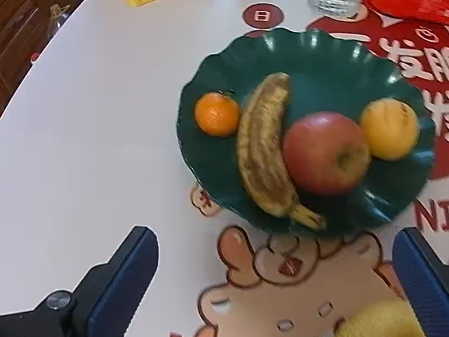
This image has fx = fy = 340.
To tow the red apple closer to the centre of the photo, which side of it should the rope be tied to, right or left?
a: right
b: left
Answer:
b
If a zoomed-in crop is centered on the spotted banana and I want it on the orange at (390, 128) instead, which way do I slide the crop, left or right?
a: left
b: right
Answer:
b
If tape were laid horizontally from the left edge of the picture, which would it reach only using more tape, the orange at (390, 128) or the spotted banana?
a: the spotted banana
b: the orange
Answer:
b
